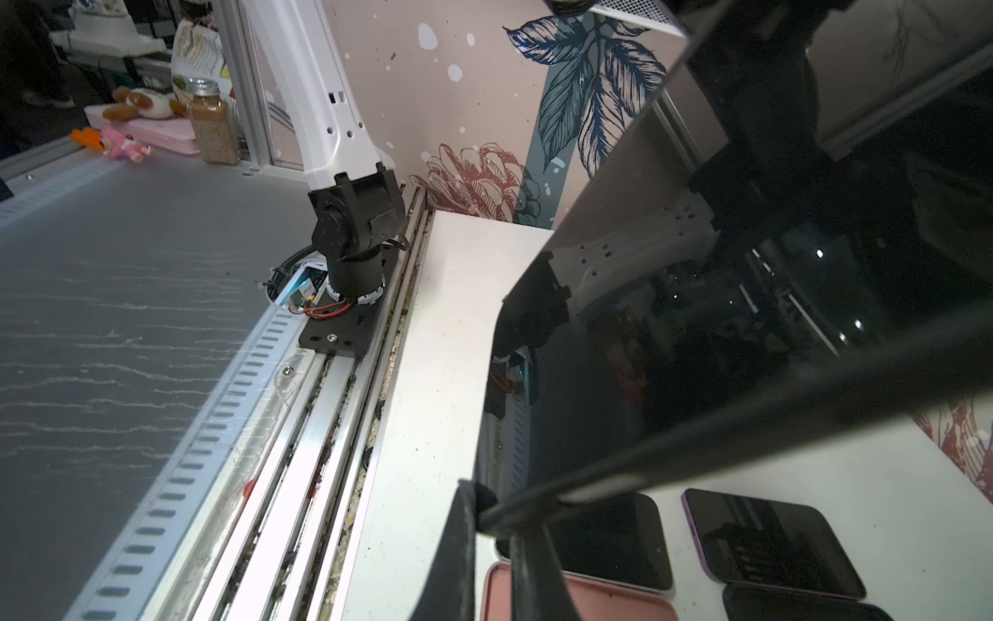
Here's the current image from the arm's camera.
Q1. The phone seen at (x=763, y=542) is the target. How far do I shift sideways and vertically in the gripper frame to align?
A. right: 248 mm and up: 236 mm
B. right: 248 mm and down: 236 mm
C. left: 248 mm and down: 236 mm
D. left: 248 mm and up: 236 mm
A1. B.

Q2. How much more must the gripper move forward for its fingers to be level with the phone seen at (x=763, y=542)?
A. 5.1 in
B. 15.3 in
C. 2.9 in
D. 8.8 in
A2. A.

